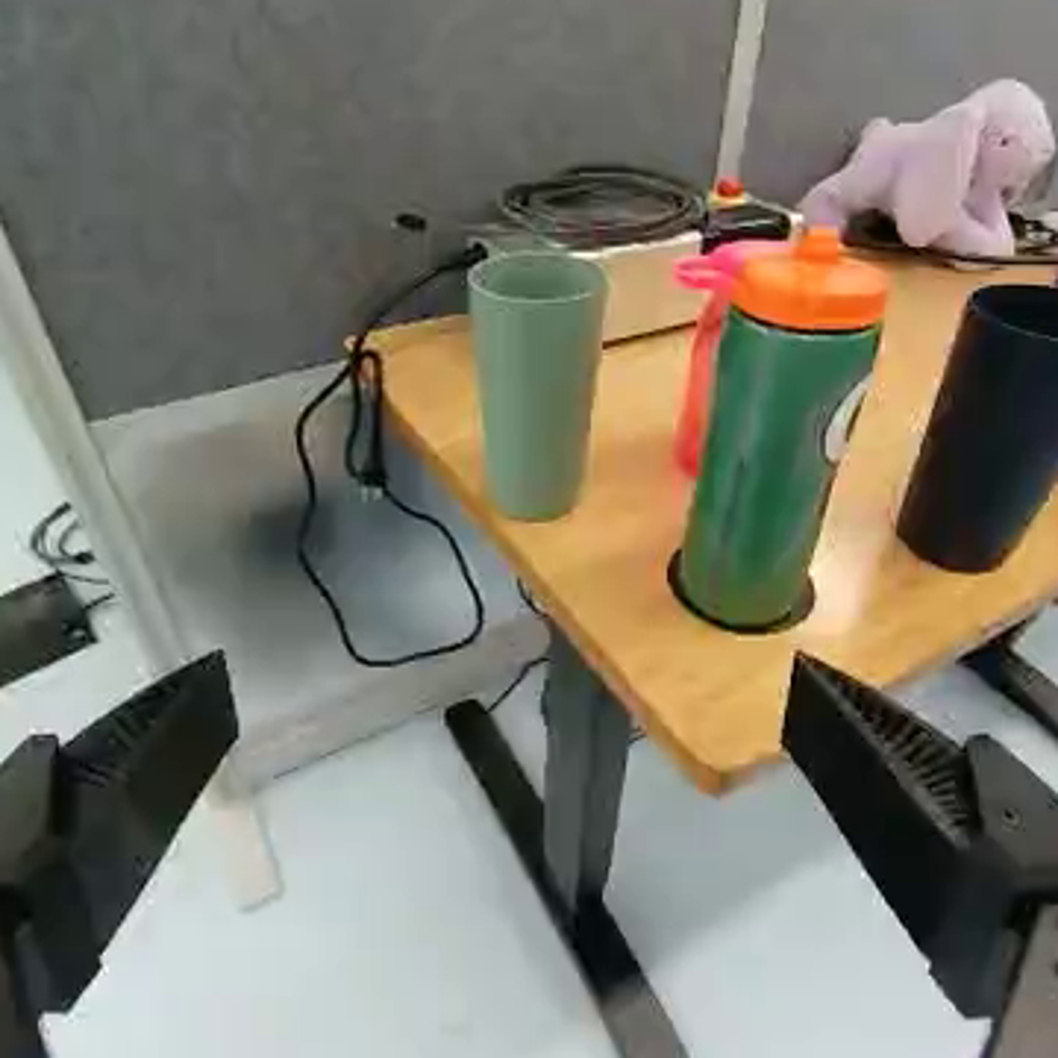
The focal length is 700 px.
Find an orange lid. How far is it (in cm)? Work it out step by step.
Location: (809, 289)
Edges: (740, 273), (886, 283)
Size in the image = sqrt((886 - 740)**2 + (283 - 273)**2) = 146 px
Physical size ~ 6.3 cm
Depth = focal length * physical size / size in the image = 700 * 6.3 / 146 = 30.2 cm
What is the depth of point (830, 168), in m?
1.005
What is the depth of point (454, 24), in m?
0.675
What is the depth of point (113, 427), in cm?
71.1
